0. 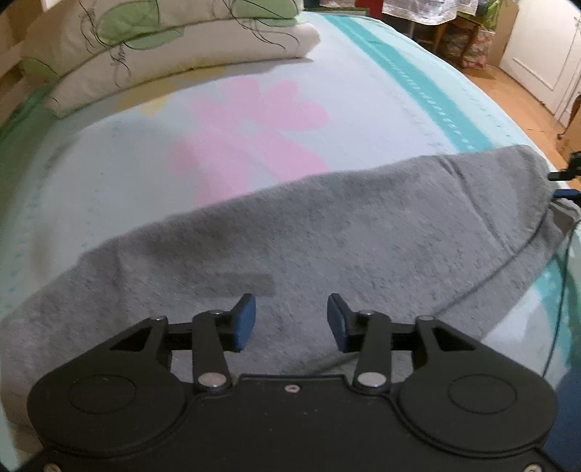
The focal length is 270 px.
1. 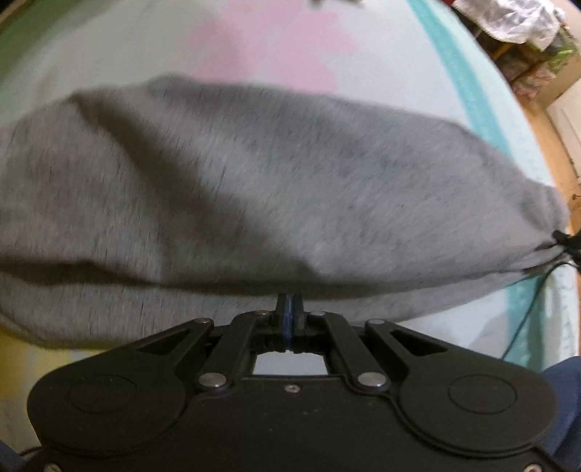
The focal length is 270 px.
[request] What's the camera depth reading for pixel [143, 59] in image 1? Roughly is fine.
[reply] The depth at pixel [143, 59] in image 1 is 23 centimetres.
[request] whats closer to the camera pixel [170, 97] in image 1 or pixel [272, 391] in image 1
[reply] Of pixel [170, 97] in image 1 and pixel [272, 391] in image 1, nearest the camera position is pixel [272, 391] in image 1.
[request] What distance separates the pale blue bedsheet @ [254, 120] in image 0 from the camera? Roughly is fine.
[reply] The distance between the lens and the pale blue bedsheet @ [254, 120] in image 0 is 37 centimetres.
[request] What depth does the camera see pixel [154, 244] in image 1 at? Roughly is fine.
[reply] The camera sees pixel [154, 244] in image 1 at a depth of 17 centimetres.
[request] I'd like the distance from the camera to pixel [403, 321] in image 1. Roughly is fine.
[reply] Measured from the camera, pixel [403, 321] in image 1 is 21 centimetres away.
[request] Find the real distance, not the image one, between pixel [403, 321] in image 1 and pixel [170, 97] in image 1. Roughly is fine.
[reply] The segment joining pixel [403, 321] in image 1 and pixel [170, 97] in image 1 has a length of 28 centimetres.
